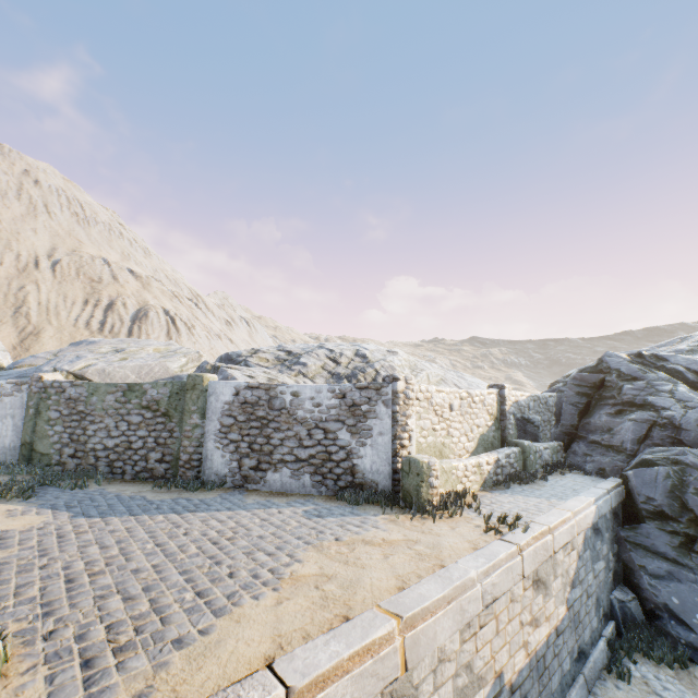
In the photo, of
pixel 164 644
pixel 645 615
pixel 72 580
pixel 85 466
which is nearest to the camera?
pixel 164 644

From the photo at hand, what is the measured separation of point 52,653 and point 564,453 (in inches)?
659

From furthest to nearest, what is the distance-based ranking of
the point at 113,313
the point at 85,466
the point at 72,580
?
1. the point at 113,313
2. the point at 85,466
3. the point at 72,580

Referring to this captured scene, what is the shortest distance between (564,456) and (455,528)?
34.4 feet

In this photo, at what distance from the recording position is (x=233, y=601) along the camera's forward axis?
4.38 m

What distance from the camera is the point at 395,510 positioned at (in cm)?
807

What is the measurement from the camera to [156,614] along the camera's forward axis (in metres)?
4.09

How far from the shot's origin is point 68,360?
587 inches

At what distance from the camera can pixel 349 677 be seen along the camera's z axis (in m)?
3.27

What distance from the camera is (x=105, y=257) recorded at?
2136 inches

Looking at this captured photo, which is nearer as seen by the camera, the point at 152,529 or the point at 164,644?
the point at 164,644

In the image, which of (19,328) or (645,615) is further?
(19,328)

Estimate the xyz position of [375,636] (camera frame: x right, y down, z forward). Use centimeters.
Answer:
(28, 298, 362)

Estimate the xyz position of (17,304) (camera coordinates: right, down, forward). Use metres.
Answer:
(-34.08, -4.55, 35.94)

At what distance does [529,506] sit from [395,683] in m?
6.27

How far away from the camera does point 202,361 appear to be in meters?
16.9

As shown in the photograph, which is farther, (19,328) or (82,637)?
(19,328)

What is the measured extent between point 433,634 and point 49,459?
12991 mm

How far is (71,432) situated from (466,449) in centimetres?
1285

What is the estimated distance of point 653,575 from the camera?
909 cm

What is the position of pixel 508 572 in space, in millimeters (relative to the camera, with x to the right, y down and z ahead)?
(2516, 3512, 5496)

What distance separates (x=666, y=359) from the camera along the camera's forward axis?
43.6ft

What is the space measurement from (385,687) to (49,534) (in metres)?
6.44
